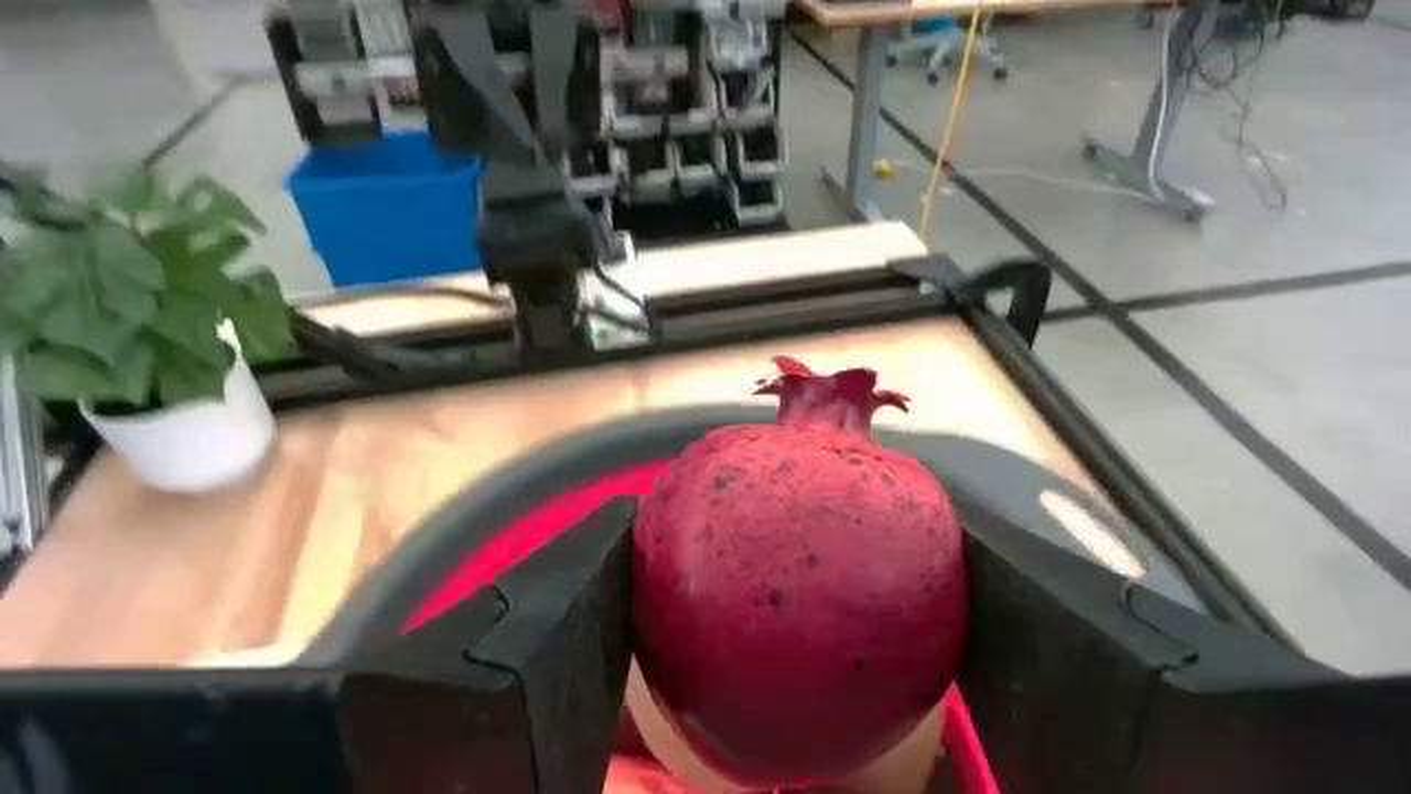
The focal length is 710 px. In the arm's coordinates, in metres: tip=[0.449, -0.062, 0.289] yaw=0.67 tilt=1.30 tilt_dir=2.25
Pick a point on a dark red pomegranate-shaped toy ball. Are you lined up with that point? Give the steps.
Dark red pomegranate-shaped toy ball: pixel (799, 567)
Going straight down, the gripper lands at: (777, 520)
Gap right in the image: about 0.000 m
Gap up in the image: about -0.024 m
Image right, in the arm's axes = (cos(yaw), sin(yaw)) = (cos(0.67), sin(0.67)) = (0.784, 0.621)
Image up, in the arm's axes = (-sin(yaw), cos(yaw)) = (-0.621, 0.784)
Move = gap right * image right + gap up * image up = 0.000 * (0.784, 0.621) + (-0.024) * (-0.621, 0.784) = (0.015, -0.019) m
Target = tip + move = (0.449, -0.062) + (0.015, -0.019) = (0.464, -0.081) m
Length of the move = sqrt(0.015^2 + (-0.019)^2) = 0.024 m
Lined up (within 0.02 m)? 0.024 >= 0.02, so no
